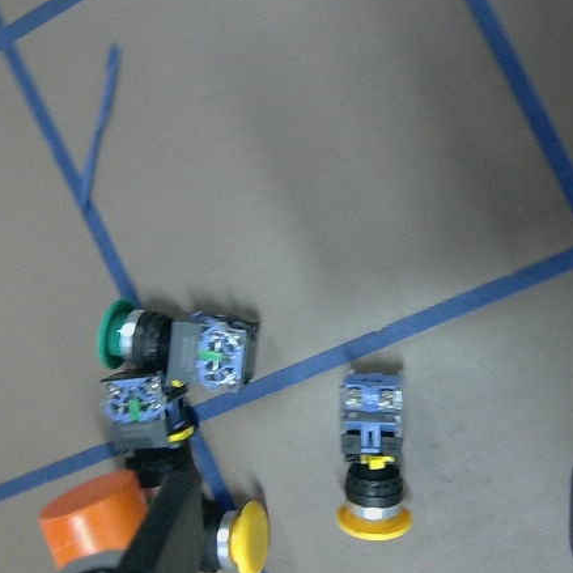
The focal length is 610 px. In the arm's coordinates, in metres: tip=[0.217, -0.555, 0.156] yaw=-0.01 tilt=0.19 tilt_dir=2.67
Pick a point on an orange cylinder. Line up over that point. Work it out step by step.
Orange cylinder: pixel (96, 518)
Going straight down, the gripper lands at: (412, 364)
Offset right in the image ≈ -0.142 m
Offset up in the image ≈ -0.060 m
Image right, in the arm's axes = (cos(yaw), sin(yaw)) = (cos(-0.01), sin(-0.01)) = (1.000, -0.010)
Image up, in the arm's axes = (-sin(yaw), cos(yaw)) = (0.010, 1.000)
Move = offset right · image right + offset up · image up = -0.142 · (1.000, -0.010) + (-0.060) · (0.010, 1.000) = (-0.143, -0.059) m
Goal = tip + move = (0.217, -0.555) + (-0.143, -0.059) = (0.074, -0.614) m
Distance to move = √((-0.143)² + (-0.059)²) = 0.155 m
Lined up before the move (within 0.02 m)? 0.155 ≥ 0.02, so no
